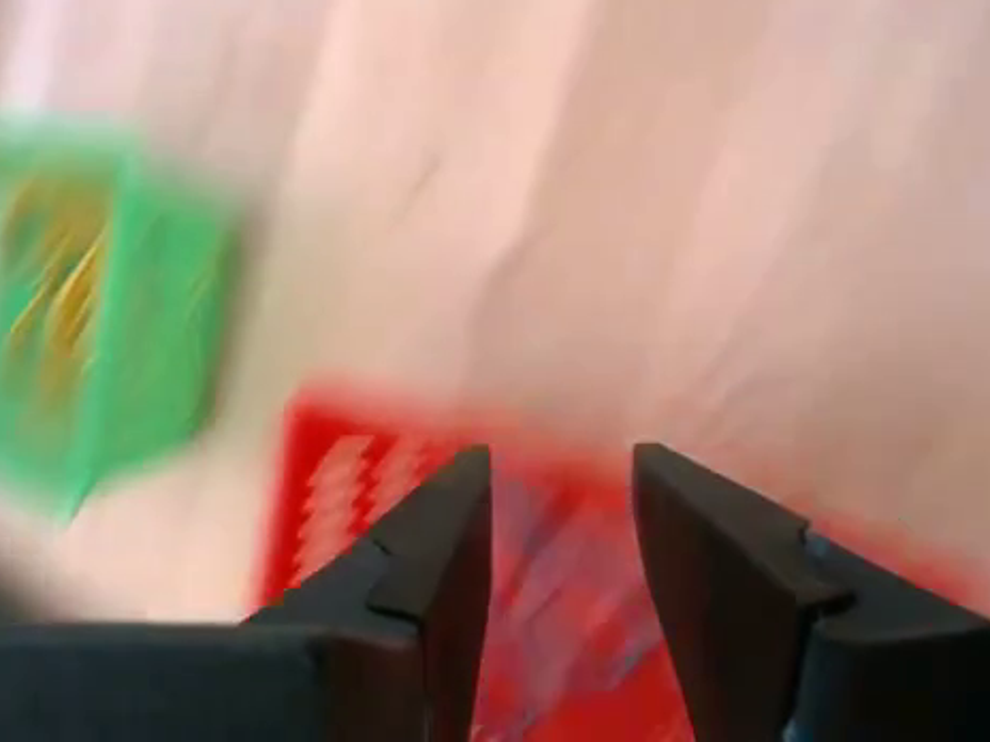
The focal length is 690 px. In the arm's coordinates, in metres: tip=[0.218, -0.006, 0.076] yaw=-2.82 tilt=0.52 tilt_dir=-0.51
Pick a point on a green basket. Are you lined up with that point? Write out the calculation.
Green basket: pixel (35, 259)
Spot straight below the gripper: (645, 441)
Offset right in the picture ~ -0.254 m
Offset up in the picture ~ 0.068 m
Picture right, in the arm's axes = (cos(yaw), sin(yaw)) = (cos(-2.82), sin(-2.82)) = (-0.949, -0.316)
Picture up, in the arm's axes = (-sin(yaw), cos(yaw)) = (0.316, -0.949)
Move = offset right * picture right + offset up * picture up = -0.254 * (-0.949, -0.316) + 0.068 * (0.316, -0.949) = (0.263, 0.016) m
New position = tip + move = (0.218, -0.006) + (0.263, 0.016) = (0.481, 0.010) m
Distance to move = sqrt(0.263**2 + 0.016**2) = 0.263 m
Lined up (within 0.02 m)? 0.263 >= 0.02, so no
